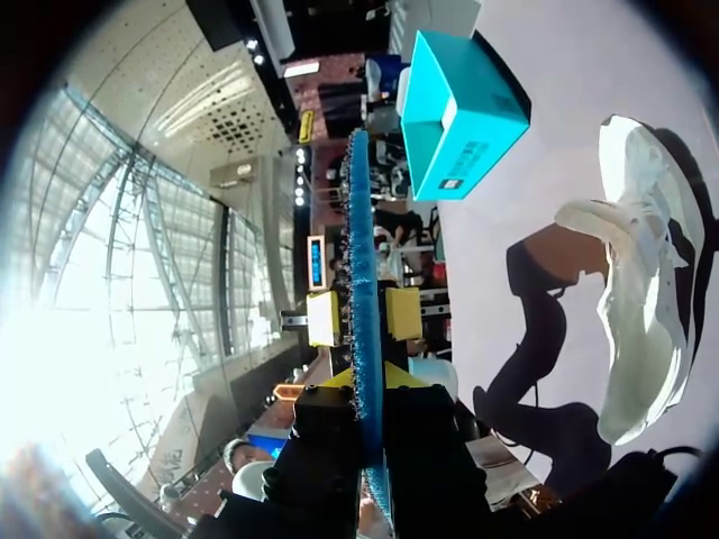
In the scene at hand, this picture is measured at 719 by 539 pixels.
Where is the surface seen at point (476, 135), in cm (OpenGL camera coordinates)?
(17.3, 24.1, -32.6)

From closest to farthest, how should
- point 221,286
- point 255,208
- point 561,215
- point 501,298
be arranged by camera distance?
point 561,215
point 501,298
point 221,286
point 255,208

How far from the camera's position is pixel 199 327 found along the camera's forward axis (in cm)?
414.2

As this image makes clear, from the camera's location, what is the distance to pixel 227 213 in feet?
17.63

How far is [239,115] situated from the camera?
4154 millimetres

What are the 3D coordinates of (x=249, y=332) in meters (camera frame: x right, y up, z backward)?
(-3.392, -1.539, -5.653)

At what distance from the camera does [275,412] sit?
3.98 meters

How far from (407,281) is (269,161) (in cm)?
516.4

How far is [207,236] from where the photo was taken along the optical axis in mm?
4743

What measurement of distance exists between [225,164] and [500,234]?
705.3 centimetres

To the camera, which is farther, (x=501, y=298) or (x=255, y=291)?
(x=255, y=291)

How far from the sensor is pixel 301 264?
6.23 m

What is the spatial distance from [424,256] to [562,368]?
2459 millimetres

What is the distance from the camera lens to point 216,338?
14.720ft

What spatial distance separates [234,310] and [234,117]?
200.04 inches

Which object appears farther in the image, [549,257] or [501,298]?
[501,298]

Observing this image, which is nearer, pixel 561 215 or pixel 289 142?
pixel 561 215

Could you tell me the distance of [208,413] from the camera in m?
3.49

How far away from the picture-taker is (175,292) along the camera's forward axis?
144.41 inches

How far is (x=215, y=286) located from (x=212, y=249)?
92.7cm

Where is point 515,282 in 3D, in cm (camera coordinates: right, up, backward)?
(27.7, -1.2, -41.2)

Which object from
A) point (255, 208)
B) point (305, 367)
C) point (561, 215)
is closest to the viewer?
point (561, 215)

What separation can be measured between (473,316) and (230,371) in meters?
5.84
